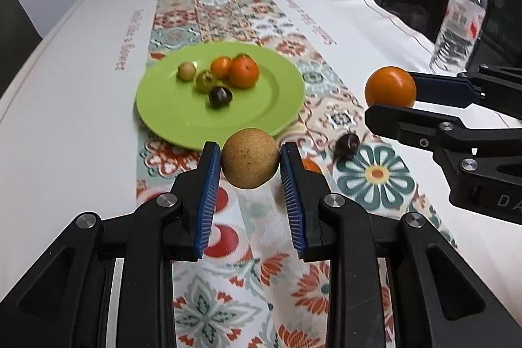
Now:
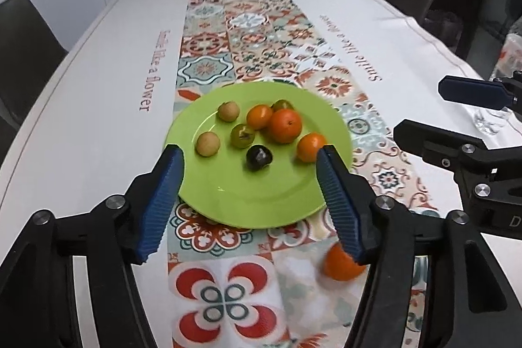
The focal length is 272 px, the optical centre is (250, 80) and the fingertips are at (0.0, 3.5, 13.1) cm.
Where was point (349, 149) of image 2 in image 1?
[303, 93]
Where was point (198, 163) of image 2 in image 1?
[166, 105]
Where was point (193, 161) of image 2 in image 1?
[162, 104]
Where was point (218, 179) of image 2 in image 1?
[184, 116]
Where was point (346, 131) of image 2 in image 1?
[301, 81]
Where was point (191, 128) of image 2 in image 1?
[160, 80]
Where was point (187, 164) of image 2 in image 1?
[157, 107]
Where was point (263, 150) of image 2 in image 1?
[224, 89]
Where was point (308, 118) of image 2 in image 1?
[265, 69]
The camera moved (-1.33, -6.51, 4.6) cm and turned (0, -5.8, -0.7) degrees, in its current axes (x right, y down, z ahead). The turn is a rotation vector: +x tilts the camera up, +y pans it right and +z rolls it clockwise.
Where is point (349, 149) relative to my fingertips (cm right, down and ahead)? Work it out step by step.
Same point in image 1: (303, 93)
Lens distortion: too large to triangulate
Depth by eye ≈ 28.7 cm
Right of the camera ≈ 11.3 cm
Down from the camera ≈ 7.8 cm
From the fingertips = (right, down, depth) - fingertips = (11.3, 7.8, 28.7) - (0.0, 3.5, 13.1) = (11.3, 4.3, 15.6) cm
Would the fingertips close on that exact spot? no
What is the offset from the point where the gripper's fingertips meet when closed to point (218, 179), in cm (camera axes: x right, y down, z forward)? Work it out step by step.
Same point in image 1: (184, 116)
Lens distortion: too large to triangulate
Depth by eye ≈ 28.1 cm
Right of the camera ≈ -3.4 cm
Down from the camera ≈ 10.8 cm
From the fingertips = (right, down, depth) - fingertips = (-3.4, 10.8, 28.1) - (0.0, 3.5, 13.1) = (-3.4, 7.3, 15.0) cm
Would the fingertips close on that exact spot? no
